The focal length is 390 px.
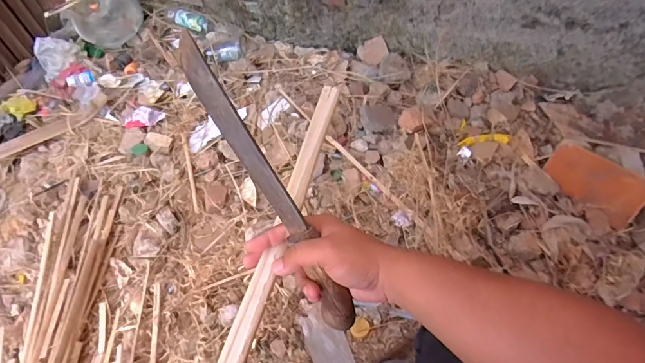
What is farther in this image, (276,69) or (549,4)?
(276,69)

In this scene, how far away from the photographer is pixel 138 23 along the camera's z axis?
4.421 feet

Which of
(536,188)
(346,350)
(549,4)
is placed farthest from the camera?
(549,4)

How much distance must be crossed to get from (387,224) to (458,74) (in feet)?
1.71

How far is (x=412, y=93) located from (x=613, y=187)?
0.55m

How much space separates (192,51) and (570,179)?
86.3cm

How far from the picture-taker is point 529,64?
112.5 centimetres

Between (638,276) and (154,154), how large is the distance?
1136 mm

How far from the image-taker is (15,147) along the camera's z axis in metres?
1.09

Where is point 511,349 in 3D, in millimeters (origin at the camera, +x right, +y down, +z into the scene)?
(150, 134, 312)

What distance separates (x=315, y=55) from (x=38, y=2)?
928mm

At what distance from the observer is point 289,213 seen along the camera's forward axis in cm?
38.7

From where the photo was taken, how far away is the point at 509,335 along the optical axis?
314 millimetres

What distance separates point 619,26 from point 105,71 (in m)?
1.46

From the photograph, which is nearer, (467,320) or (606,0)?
(467,320)

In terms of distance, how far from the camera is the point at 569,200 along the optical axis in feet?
2.83

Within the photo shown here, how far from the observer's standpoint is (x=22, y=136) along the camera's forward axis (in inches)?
43.83

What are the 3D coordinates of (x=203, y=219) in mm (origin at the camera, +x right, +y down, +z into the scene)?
(-280, 89, 926)

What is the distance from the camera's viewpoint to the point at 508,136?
0.99 meters

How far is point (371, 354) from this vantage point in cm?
76.9

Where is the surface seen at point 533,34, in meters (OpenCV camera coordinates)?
(0.571, -0.398, 1.063)

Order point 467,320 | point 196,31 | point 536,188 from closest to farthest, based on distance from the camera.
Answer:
point 467,320 → point 536,188 → point 196,31

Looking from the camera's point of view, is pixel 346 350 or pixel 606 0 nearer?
pixel 346 350
